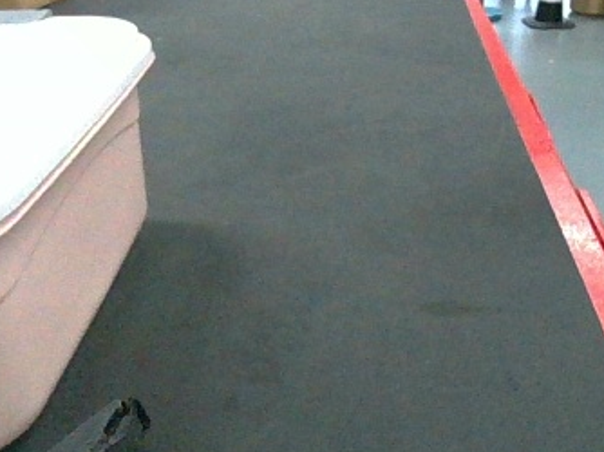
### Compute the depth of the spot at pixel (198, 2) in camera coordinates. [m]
About 1.345 m.

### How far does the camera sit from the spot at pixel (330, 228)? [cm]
About 58.8 cm.

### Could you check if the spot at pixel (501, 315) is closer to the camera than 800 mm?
Yep.

